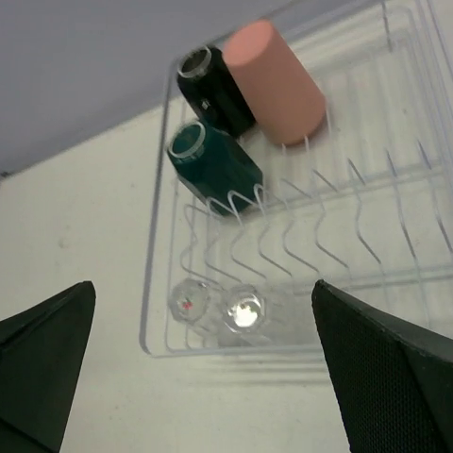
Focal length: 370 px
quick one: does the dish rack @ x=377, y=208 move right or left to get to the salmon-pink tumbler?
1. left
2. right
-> 1
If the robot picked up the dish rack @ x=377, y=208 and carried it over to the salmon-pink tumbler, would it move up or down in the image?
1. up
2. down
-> 1
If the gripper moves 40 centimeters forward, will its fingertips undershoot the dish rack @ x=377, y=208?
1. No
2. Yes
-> 1
